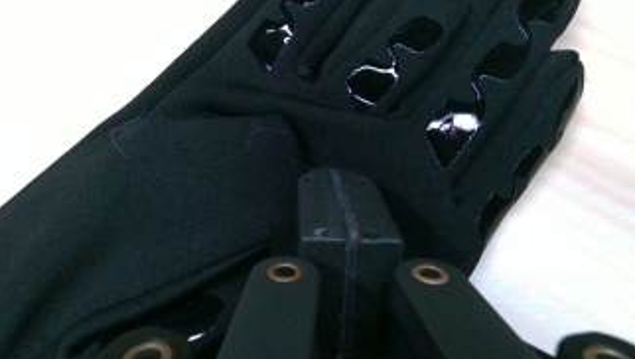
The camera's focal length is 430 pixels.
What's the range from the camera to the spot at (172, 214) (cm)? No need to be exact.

11 cm

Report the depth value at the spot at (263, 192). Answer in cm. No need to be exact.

12 cm

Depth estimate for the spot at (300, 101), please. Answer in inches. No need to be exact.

5 in

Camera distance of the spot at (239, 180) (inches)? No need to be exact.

5 in

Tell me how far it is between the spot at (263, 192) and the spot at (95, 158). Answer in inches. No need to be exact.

2 in

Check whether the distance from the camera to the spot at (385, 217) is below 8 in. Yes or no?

yes

